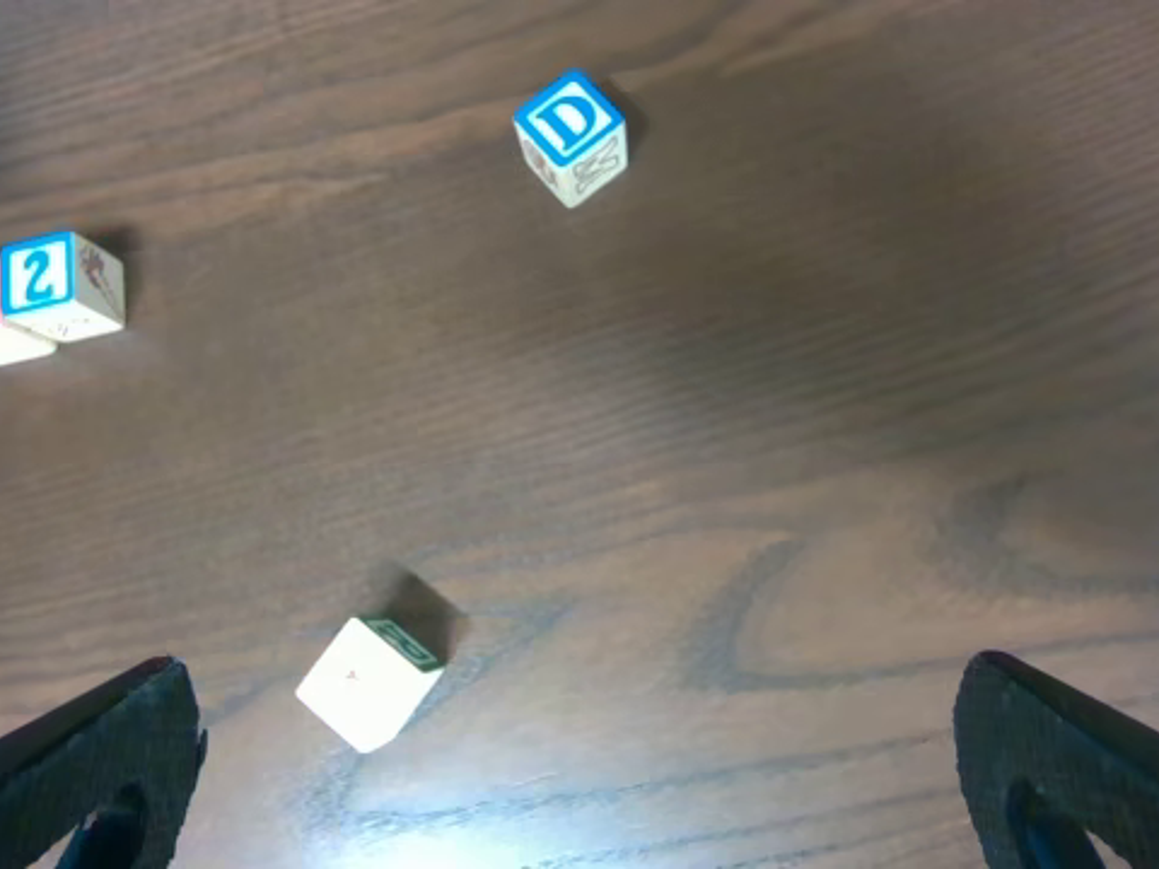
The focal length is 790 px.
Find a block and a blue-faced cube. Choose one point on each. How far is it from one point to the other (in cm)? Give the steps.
Block: at (568, 124), depth ≈ 27.6 cm
Blue-faced cube: at (66, 290), depth ≈ 28.4 cm
Difference across the image ≈ 19.2 cm
Depth difference = 28.4 - 27.6 = 0.8 cm
Straight-line distance = √(difference across the image² + depth difference²) = √(19.2² + 0.8²) = 19.2 cm
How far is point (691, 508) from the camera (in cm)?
27.3
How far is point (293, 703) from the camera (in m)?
0.275
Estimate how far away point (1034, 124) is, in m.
0.287
